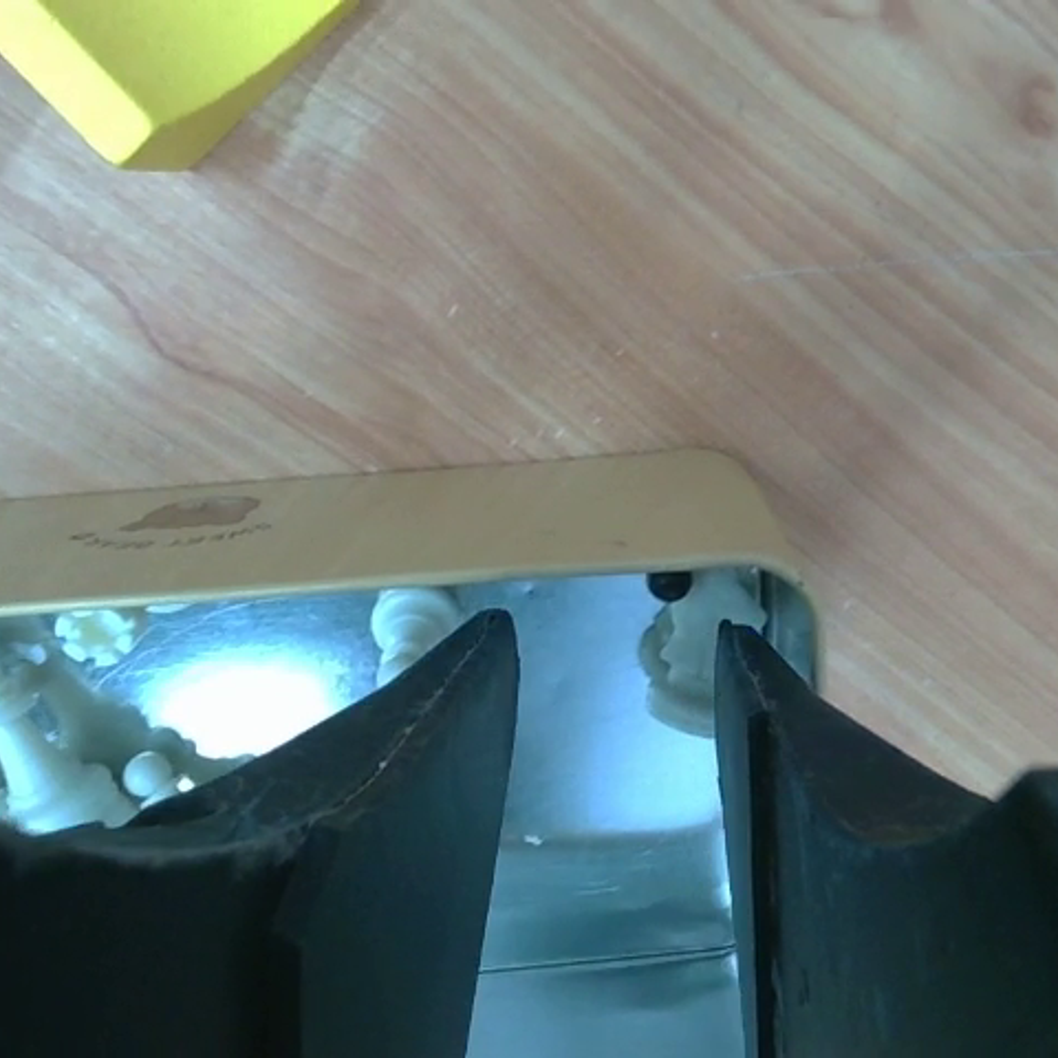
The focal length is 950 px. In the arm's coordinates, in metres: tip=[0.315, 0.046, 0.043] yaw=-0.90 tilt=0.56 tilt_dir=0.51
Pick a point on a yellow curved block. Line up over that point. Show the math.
Yellow curved block: at (148, 71)
Spot straight below the gripper: (605, 584)
Gap right in the picture ~ -0.059 m
Gap up in the picture ~ 0.083 m
Picture right, in the arm's axes = (cos(yaw), sin(yaw)) = (cos(-0.90), sin(-0.90)) = (0.622, -0.783)
Picture up, in the arm's axes = (-sin(yaw), cos(yaw)) = (0.783, 0.622)
Move = gap right * picture right + gap up * picture up = -0.059 * (0.622, -0.783) + 0.083 * (0.783, 0.622) = (0.028, 0.098) m
Goal = tip + move = (0.315, 0.046) + (0.028, 0.098) = (0.343, 0.144) m
Length of the move = sqrt(0.028**2 + 0.098**2) = 0.102 m
Already lined up (within 0.02 m)? 0.102 >= 0.02, so no
